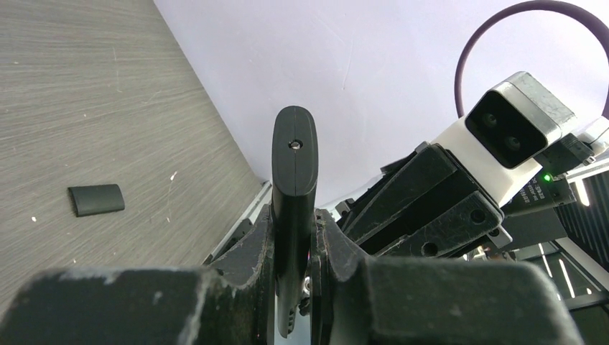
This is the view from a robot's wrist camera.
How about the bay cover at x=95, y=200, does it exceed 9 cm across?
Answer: no
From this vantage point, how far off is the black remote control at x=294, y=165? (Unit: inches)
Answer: About 3.7 in from the camera.
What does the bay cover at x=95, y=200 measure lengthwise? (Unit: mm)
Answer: 61 mm or so.
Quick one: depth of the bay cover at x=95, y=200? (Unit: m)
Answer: The camera is 0.400 m from the bay cover at x=95, y=200.
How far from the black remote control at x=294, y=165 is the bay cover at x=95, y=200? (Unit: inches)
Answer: I'd say 16.1 in.
